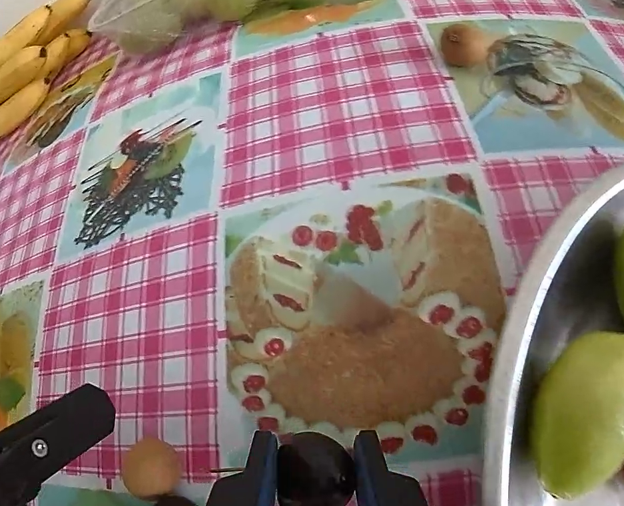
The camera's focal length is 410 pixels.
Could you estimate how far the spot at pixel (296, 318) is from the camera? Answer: Roughly 16.0 centimetres from the viewpoint.
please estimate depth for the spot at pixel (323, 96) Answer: Its depth is about 21.4 centimetres.
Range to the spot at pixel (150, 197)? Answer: 21.7 centimetres.
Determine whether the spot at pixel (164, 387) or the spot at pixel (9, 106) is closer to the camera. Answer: The spot at pixel (164, 387) is closer.
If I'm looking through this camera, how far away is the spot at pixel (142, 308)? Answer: It's about 18.4 centimetres away.
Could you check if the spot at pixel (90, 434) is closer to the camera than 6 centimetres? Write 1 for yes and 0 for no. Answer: 0
